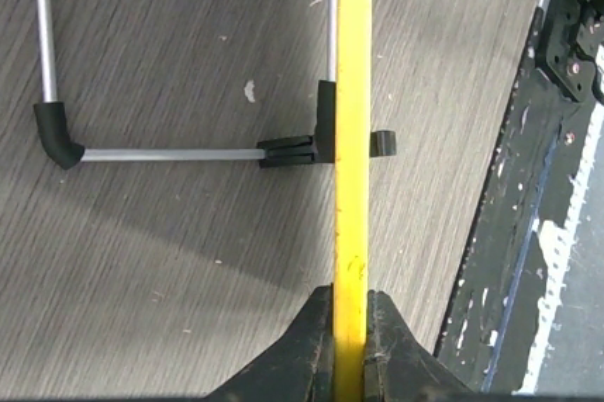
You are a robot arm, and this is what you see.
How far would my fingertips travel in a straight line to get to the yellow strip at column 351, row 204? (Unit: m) 0.049 metres.
